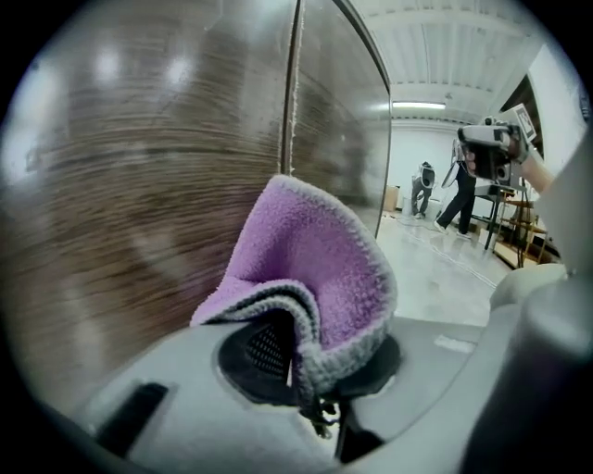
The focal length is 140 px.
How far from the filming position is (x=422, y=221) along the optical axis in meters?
2.27

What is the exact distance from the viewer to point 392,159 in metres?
3.56

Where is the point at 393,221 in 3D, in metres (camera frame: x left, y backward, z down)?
(-1.506, -2.063, -0.196)

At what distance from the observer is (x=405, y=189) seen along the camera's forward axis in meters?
3.55

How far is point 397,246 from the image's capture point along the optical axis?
3.746ft

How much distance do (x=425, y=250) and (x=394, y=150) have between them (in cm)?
396.7

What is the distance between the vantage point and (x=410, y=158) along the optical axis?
3.23 m

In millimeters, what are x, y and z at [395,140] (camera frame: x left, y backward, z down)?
(-2849, -3329, -2854)

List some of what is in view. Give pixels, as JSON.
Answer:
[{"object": "cloth", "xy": [315, 249]}]

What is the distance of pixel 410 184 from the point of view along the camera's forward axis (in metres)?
3.41

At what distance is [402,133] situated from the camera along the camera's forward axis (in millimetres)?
3132

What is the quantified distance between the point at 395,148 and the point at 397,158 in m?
0.33

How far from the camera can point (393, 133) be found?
3.30 metres
